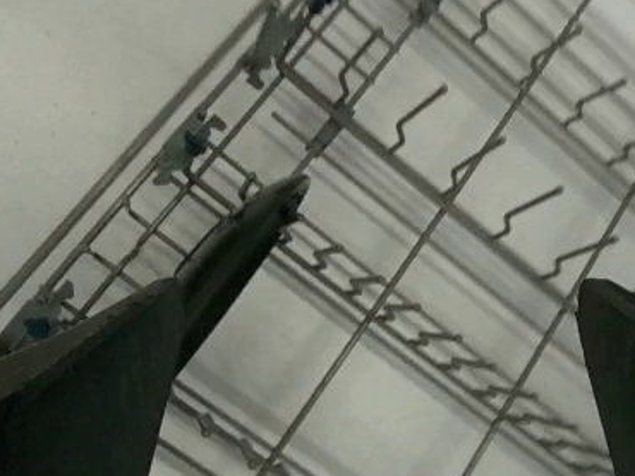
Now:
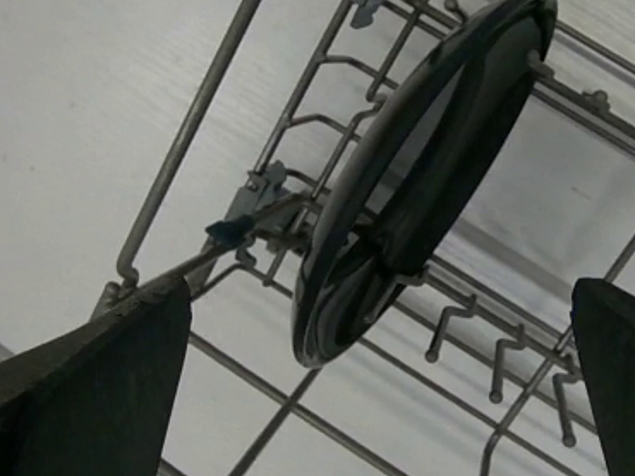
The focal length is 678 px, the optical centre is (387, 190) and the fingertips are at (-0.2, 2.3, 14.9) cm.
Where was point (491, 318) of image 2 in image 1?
[221, 433]
